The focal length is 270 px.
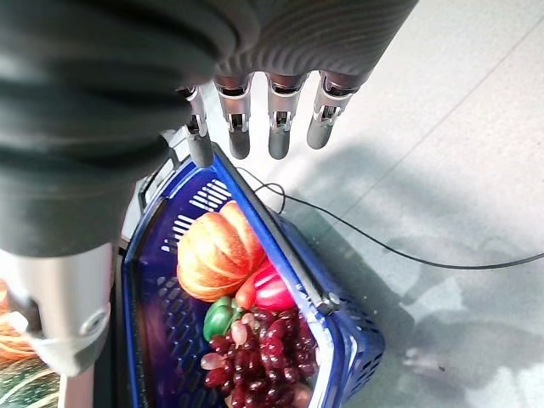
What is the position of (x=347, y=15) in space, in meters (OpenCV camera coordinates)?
(0.023, -0.053, 0.071)

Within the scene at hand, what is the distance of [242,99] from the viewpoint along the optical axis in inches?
5.56

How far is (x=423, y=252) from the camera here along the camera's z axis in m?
0.52

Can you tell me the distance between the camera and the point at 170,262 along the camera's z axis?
0.57 meters

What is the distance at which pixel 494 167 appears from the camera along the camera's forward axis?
1.709 feet

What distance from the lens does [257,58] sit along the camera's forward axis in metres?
0.08

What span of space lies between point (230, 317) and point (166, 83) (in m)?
0.45

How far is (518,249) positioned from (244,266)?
463mm

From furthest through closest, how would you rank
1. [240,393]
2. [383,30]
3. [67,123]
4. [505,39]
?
[505,39]
[240,393]
[383,30]
[67,123]

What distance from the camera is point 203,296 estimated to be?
1.621ft

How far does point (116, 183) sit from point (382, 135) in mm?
720

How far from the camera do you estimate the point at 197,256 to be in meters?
0.49

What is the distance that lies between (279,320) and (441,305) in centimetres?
30.0

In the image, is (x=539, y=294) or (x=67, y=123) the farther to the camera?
(x=539, y=294)

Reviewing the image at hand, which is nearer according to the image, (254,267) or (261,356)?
(261,356)

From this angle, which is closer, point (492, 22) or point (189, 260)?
point (189, 260)

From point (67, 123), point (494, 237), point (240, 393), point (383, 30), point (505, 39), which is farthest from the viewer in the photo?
point (505, 39)

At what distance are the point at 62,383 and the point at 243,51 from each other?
422mm

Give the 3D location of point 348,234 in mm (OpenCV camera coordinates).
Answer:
(200, 37, 601)

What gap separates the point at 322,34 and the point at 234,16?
0.03 m

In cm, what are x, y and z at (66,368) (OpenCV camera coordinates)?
(-5.0, 3.9, 7.0)

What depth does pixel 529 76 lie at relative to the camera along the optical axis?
55.5 centimetres

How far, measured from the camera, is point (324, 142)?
0.18m
